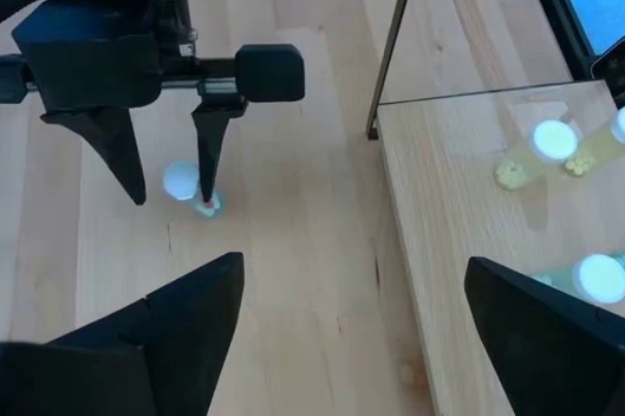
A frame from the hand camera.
If you slide a sheet of paper down over the printed photo from its top edge, which of the bottle at 547,148 or the round white cap at 599,275 gets hidden first? -> the bottle
If each half of the frame held a separate inventory, which half's inventory, left or right, would contain the round white cap at 599,275? -> right
